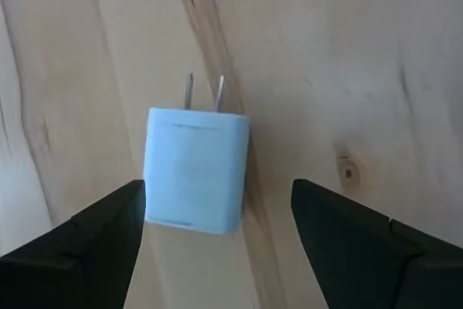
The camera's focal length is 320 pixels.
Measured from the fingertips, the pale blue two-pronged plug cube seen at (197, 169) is 0.012 m away.
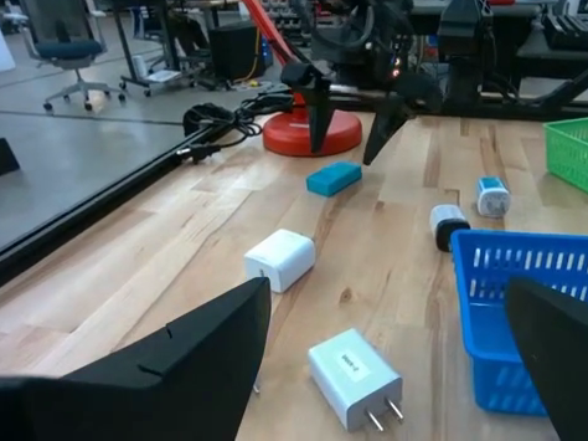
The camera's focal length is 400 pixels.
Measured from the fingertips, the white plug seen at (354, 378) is 0.126 m away.
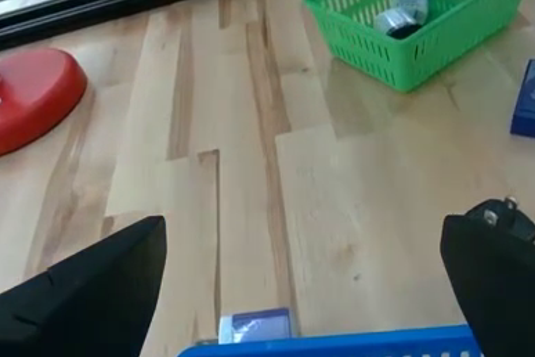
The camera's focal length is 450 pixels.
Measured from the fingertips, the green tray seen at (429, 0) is 0.363 m away.
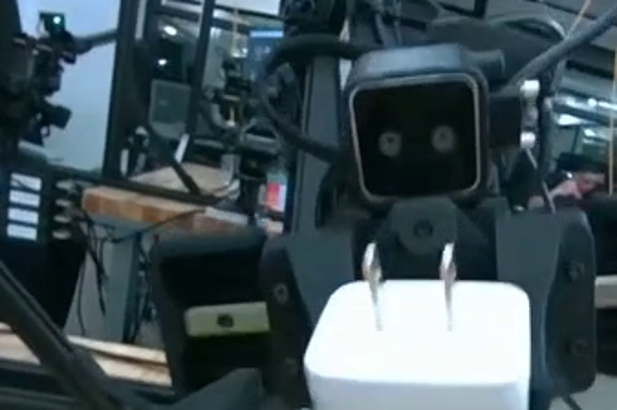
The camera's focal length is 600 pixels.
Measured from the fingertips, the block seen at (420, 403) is 0.011 m away.
